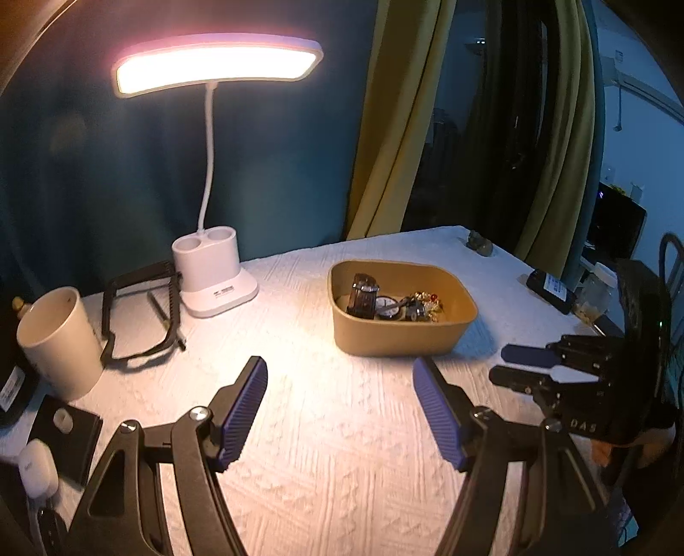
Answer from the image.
### Give me the range from the camera to point (388,114). Use cm.
35.0 cm

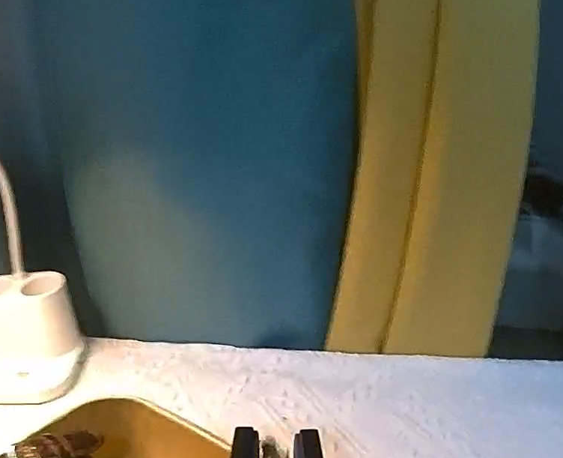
### Give me the range from the camera to point (275,304). Use cm.
38.1 cm

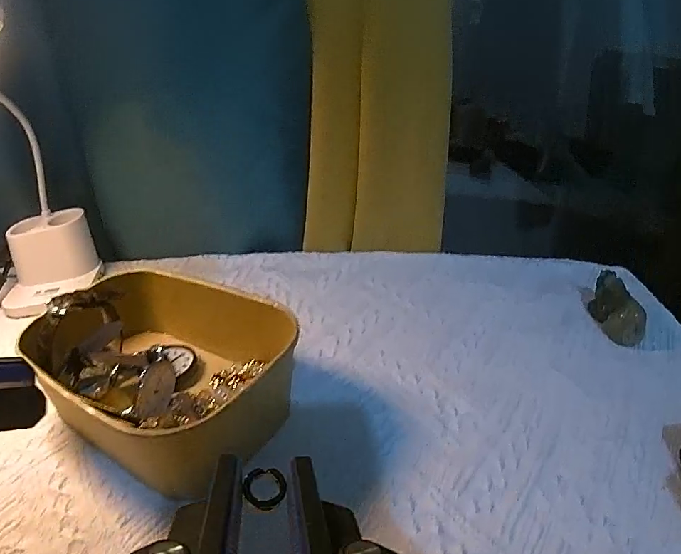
### Give me the range from the camera to point (378,26). Use cm.
30.8 cm

